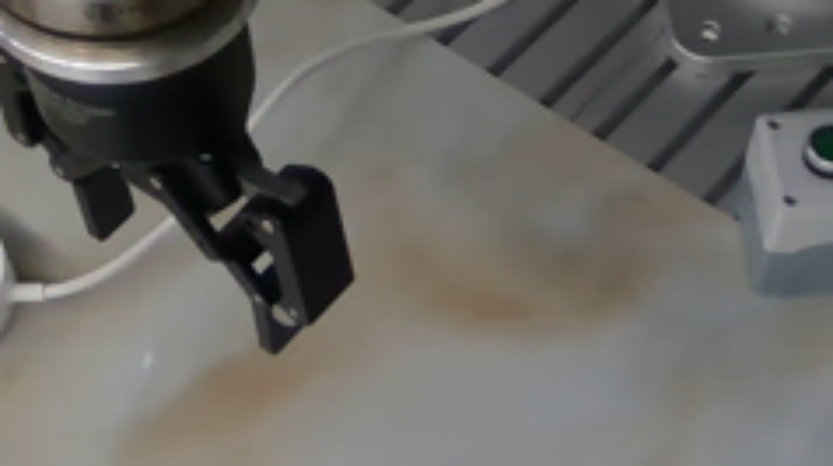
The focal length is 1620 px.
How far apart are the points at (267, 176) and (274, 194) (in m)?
0.009
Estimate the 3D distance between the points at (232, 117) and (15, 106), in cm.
11.4
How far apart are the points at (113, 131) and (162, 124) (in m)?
0.016
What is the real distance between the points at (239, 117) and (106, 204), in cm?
12.8
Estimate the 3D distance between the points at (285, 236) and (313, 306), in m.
0.040
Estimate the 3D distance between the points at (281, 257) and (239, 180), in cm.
2.9
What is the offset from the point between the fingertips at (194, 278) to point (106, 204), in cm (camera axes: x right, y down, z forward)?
-3.5, -2.9, 0.1
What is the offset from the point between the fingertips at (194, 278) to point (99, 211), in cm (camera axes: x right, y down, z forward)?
-3.7, -2.6, -0.1
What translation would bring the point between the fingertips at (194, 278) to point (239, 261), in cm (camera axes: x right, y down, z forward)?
2.9, 0.0, -7.0
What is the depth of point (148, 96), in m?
0.500
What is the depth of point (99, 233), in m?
0.649
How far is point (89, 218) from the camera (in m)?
0.638
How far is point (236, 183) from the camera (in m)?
0.547
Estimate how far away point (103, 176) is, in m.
0.631
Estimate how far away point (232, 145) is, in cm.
54.0
